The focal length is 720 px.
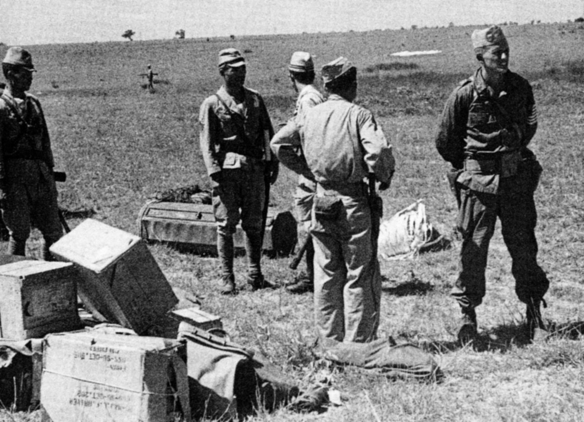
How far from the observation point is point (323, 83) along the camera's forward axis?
15.8 feet

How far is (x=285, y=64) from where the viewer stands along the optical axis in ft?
176

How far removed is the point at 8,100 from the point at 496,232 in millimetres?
5609

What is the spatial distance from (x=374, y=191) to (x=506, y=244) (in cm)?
121

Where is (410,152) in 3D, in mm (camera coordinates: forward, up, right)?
(14672, 1192, 2426)

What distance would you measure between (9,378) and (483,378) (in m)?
2.86

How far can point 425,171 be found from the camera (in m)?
12.5

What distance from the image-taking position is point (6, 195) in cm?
622

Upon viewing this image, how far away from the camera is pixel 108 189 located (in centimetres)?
1205

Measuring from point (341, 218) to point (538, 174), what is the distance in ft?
4.97

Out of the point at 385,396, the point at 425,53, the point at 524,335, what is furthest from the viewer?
the point at 425,53

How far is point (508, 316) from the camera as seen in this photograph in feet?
19.2

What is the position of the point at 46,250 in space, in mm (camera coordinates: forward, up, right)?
(6934, -381, -2370)

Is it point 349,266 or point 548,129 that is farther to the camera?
point 548,129

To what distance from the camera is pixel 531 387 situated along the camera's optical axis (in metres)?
4.31

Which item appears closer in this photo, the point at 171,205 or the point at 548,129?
the point at 171,205

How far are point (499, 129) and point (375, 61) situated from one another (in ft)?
162

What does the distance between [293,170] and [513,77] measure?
1687 mm

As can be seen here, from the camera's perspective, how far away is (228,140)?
671 cm

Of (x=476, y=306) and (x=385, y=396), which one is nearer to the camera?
(x=385, y=396)

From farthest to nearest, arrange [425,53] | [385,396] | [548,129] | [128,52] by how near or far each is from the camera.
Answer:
1. [128,52]
2. [425,53]
3. [548,129]
4. [385,396]

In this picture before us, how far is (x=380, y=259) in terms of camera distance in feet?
25.7

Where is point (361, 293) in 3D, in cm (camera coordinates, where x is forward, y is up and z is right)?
(472, -54, 46)
